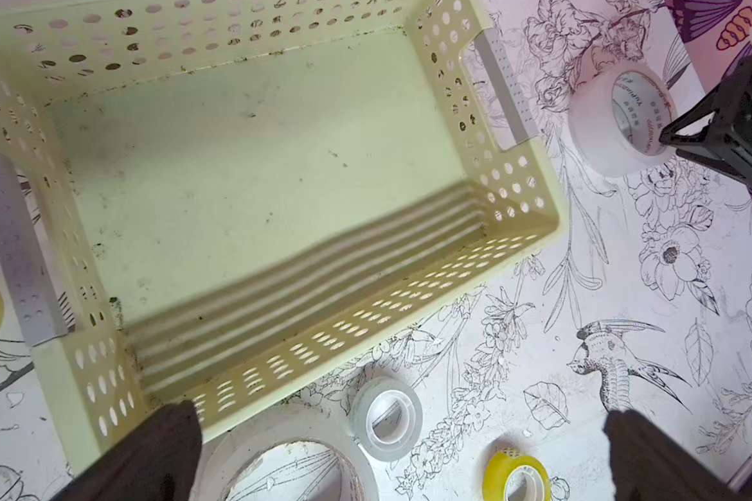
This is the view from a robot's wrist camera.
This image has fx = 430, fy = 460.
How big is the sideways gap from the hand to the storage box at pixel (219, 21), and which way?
Close to 113 millimetres left.
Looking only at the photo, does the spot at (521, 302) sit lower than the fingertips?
No.
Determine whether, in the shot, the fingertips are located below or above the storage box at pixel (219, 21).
The fingertips appear below the storage box at pixel (219, 21) in the shot.
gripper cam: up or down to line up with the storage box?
Up, in the image.
